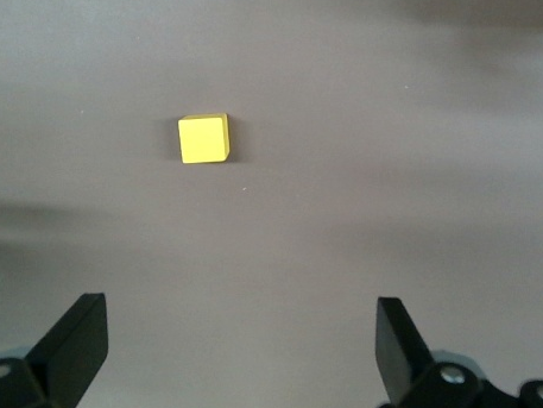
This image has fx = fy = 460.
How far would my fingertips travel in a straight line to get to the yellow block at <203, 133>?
36.2 cm

